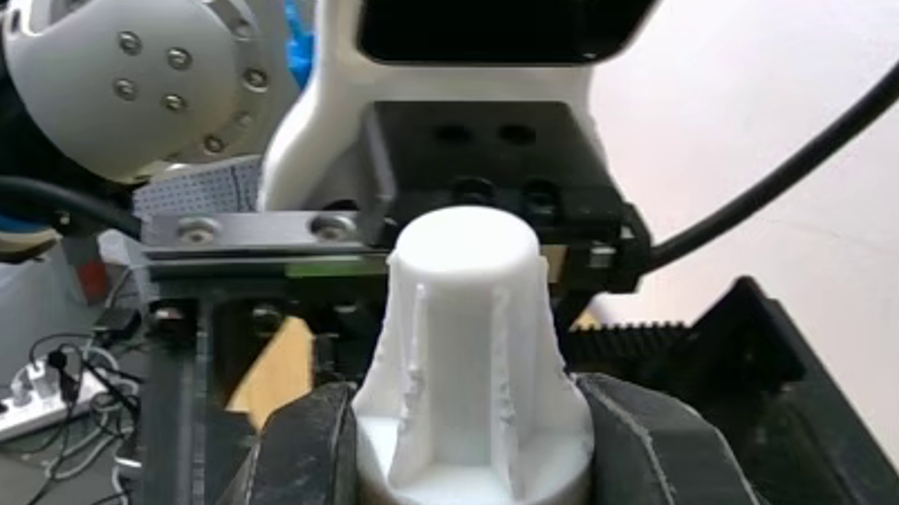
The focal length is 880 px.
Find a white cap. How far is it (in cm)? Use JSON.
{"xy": [474, 420], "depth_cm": 8.4}
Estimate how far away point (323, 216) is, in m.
0.14
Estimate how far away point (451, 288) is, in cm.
8.1
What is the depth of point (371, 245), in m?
0.13
